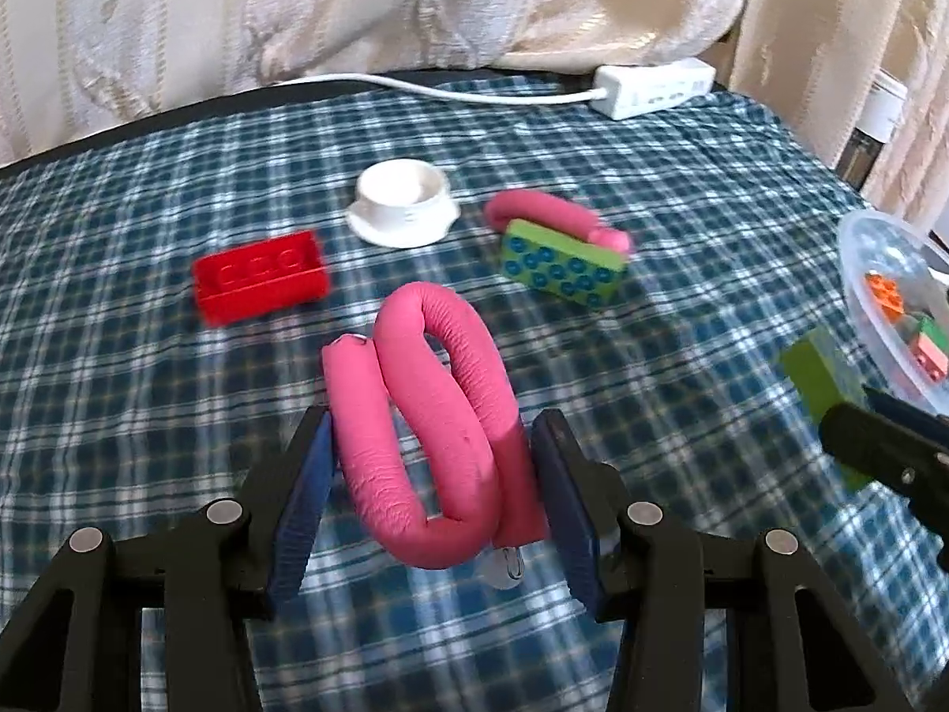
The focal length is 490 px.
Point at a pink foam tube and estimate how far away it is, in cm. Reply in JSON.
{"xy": [519, 203], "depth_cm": 25.3}
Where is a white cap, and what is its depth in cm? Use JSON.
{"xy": [401, 207], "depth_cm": 26.3}
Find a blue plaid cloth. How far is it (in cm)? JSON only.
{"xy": [50, 271], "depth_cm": 24.9}
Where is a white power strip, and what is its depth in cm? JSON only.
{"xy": [634, 89], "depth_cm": 39.0}
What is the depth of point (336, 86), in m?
0.424
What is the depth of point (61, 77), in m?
0.321
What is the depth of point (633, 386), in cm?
20.9
